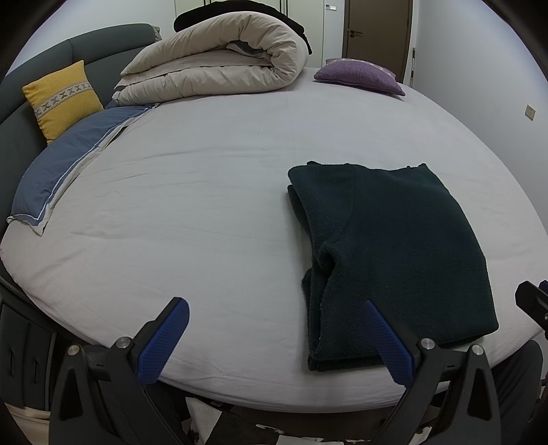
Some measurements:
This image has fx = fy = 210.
front-most of the dark green knitted sweater at [394, 246], the purple cushion at [360, 75]: The dark green knitted sweater
front-most of the white bed sheet at [192, 205], the rolled beige duvet at [219, 68]: The white bed sheet
front-most of the point at [265, 298], the point at [411, 94]: The point at [265, 298]
front-most of the point at [101, 221], the point at [111, 144]: The point at [101, 221]
front-most of the point at [413, 94], the point at [391, 291]: The point at [391, 291]
the purple cushion at [360, 75] to the rolled beige duvet at [219, 68] dist: 629 mm
camera range to the point at [290, 85]: 735 mm
